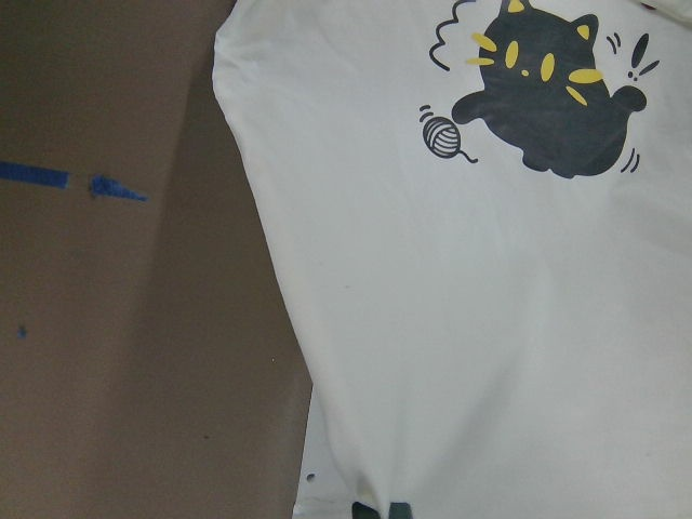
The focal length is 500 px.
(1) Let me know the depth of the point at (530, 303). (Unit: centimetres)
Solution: Relative to the camera, the point at (530, 303) sits at a depth of 37.1 centimeters.
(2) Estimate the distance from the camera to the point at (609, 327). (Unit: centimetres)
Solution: In camera coordinates, the point at (609, 327) has a depth of 38.7 centimeters.
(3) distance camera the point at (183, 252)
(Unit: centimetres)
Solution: From the viewpoint of this photo, the point at (183, 252) is 33.1 centimeters away.
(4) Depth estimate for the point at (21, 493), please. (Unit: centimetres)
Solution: In camera coordinates, the point at (21, 493) has a depth of 32.9 centimeters.
